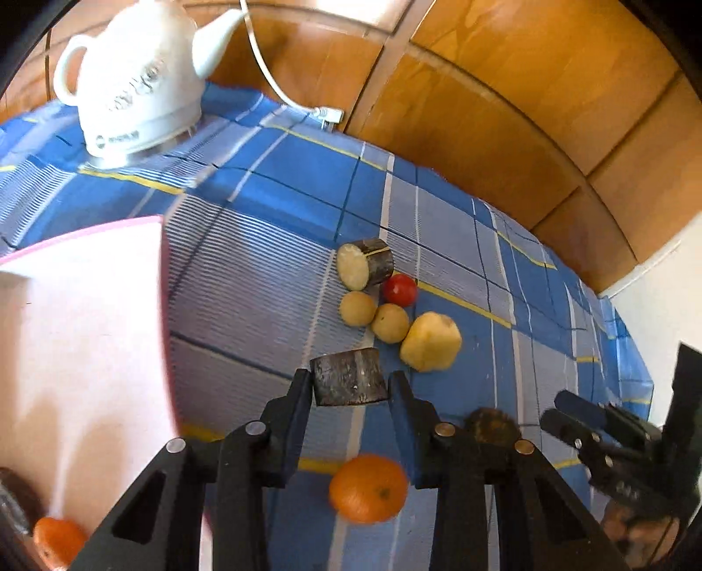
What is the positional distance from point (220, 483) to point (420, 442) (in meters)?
0.056

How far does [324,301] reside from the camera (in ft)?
0.614

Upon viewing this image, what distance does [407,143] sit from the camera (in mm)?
343

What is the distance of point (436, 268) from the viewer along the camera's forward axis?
25.1cm

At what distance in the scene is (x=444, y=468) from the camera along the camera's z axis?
0.197ft

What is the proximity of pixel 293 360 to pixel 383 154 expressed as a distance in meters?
0.296

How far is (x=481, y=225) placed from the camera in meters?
0.330

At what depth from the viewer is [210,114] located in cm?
24.7

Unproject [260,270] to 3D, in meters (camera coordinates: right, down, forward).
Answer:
(-0.061, -0.024, 0.178)

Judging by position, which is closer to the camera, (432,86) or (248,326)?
(248,326)

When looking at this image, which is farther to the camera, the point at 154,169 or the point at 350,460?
the point at 154,169

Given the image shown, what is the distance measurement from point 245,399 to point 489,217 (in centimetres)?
38.9

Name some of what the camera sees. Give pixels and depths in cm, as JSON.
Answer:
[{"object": "dark cut chunk", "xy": [349, 382], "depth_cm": 10.7}, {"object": "worktop", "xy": [272, 184], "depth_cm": 21.6}]

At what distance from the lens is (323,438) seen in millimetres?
143

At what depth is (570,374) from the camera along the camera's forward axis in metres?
0.280

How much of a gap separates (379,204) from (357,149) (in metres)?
0.106

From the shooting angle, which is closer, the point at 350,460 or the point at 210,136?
the point at 350,460

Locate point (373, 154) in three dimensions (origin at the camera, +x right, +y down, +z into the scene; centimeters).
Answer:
(3.1, -19.7, 31.1)
